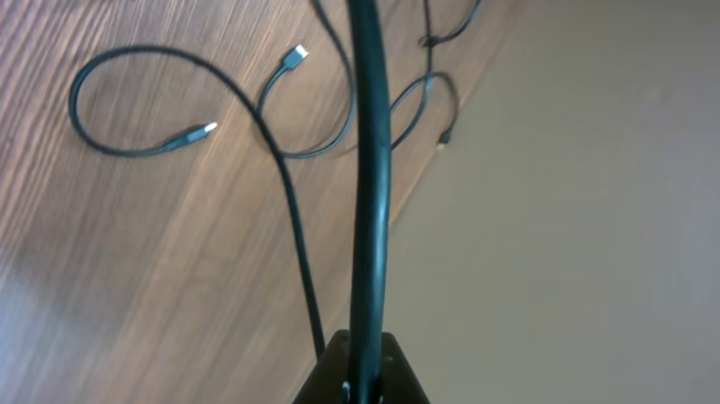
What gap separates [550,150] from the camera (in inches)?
23.11

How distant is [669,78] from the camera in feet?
1.663

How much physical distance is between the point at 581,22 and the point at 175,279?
64.8 centimetres

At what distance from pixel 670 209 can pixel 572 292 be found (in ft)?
0.503

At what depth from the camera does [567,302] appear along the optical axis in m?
0.540

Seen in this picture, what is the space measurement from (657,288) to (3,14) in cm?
67.4

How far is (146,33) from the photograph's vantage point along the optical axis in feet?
1.157

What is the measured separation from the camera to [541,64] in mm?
616

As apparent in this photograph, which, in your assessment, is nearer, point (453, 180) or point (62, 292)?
point (62, 292)

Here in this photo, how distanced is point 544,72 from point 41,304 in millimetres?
689

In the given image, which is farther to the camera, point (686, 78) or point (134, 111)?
point (686, 78)

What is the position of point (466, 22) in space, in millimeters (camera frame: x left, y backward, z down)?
(-151, -589, -256)

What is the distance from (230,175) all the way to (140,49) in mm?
161

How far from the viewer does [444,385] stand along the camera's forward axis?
0.630 meters

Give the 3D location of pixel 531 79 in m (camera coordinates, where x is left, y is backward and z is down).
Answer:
(-0.259, -0.622, -0.185)

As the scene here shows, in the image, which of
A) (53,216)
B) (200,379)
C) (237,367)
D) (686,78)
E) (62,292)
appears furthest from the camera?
(237,367)

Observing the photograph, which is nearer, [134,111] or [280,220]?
[134,111]

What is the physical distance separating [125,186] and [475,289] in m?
0.481

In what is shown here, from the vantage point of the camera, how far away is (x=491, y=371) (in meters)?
0.588

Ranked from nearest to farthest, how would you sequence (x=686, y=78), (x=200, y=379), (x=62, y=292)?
(x=62, y=292)
(x=686, y=78)
(x=200, y=379)

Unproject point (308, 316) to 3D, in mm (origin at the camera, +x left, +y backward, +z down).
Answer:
(87, -705, 195)

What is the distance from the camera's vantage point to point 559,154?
57.8 centimetres

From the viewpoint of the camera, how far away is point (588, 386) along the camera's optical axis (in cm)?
50.8
